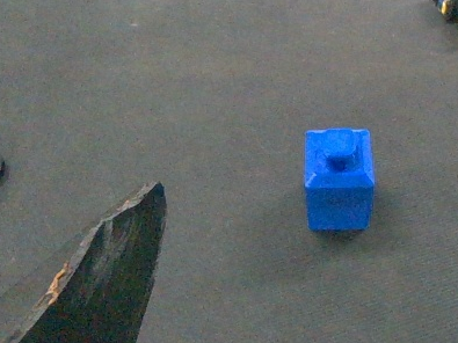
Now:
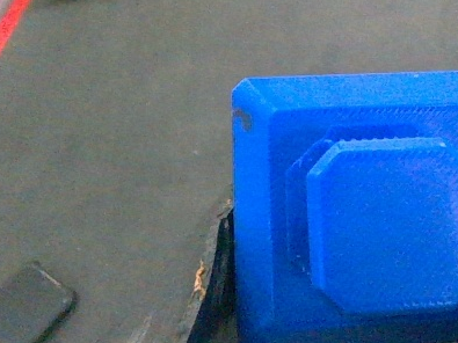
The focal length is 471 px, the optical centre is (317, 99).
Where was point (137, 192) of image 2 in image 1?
[69, 65]
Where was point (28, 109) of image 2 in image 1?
out of view
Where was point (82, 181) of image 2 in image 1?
[0, 57]
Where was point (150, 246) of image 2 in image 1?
[89, 112]
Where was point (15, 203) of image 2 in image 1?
out of view
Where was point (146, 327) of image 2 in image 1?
on the gripper
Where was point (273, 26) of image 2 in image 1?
out of view
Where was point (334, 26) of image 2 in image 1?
out of view
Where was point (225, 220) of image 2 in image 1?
on the gripper
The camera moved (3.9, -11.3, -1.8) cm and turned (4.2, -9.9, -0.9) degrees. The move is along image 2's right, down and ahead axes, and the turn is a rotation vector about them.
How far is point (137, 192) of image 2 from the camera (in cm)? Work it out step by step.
Match in image 1: (69, 65)
Lens distortion: small
Without the rotation = (69, 65) rotated by (-4.2, 9.9, 0.9) degrees = (166, 98)
Disparity in y = 98 - 192 = -94 px
Pixels from centre = 98 - 99 = -1 px
Depth = (focal length · move down - pixels from centre · move ahead) / disparity = (471 · (-11.3) - (-1) · (-1.8)) / (-94) = (-5322.3 - 1.8) / (-94) = -5324.1 / (-94) = 56.6 cm
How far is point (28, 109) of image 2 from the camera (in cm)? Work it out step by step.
Match in image 1: out of view, so can't triangulate
Depth by eye ≈ 70.1 cm
